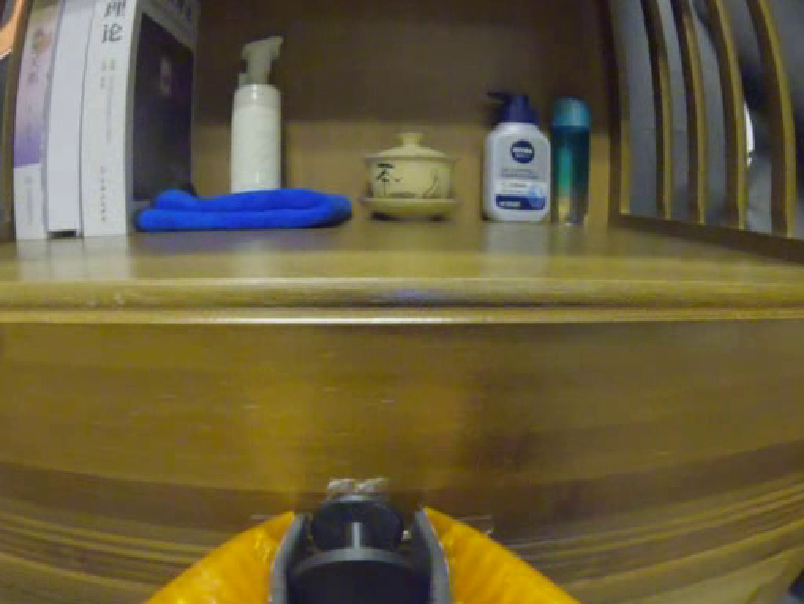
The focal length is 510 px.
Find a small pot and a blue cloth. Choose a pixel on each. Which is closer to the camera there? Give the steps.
Small pot: pixel (405, 169), depth ≈ 38.6 cm
Blue cloth: pixel (285, 204), depth ≈ 33.3 cm
Depths: 33.3 < 38.6
Closer: blue cloth
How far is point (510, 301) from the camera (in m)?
0.137
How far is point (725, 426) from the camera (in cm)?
13.8
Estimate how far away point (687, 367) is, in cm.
13.4
